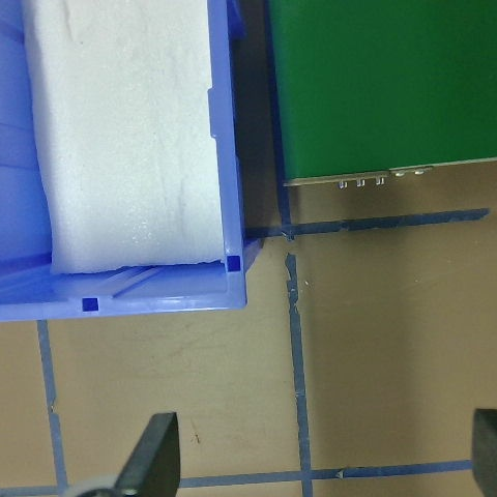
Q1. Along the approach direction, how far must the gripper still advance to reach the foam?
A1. About 0.260 m along the axis.

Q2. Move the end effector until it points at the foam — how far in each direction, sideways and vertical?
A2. The offset is 0.152 m to the left and 0.181 m up.

